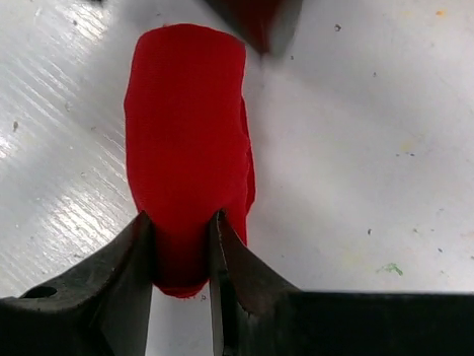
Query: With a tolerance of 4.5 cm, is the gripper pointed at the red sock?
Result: yes
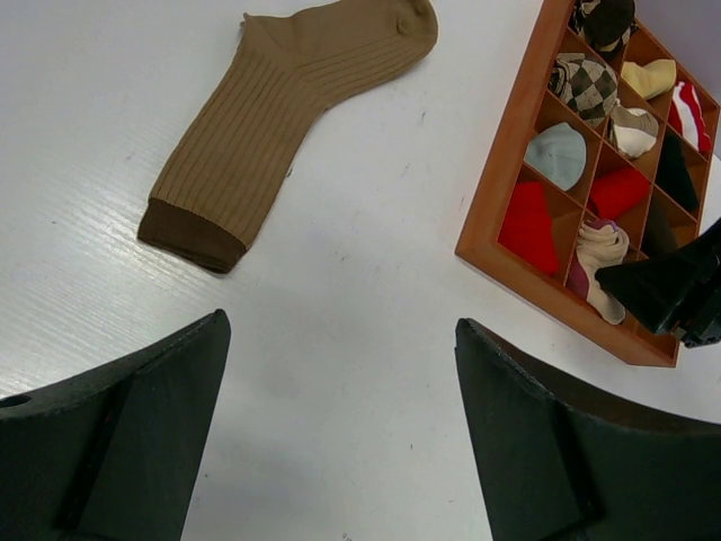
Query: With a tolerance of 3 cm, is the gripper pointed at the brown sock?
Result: no
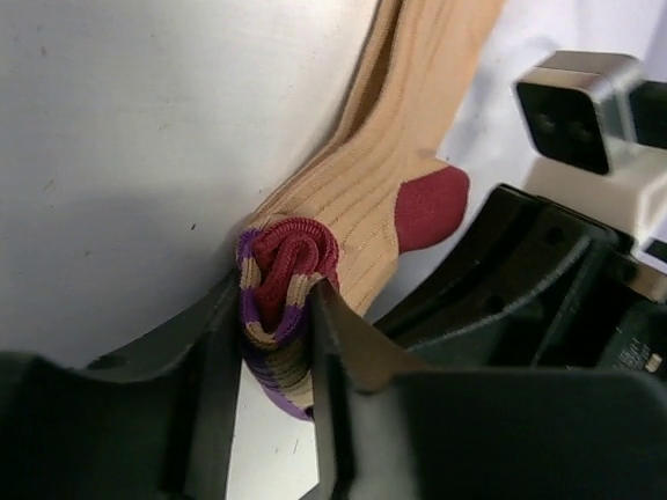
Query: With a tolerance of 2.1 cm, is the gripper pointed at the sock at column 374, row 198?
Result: no
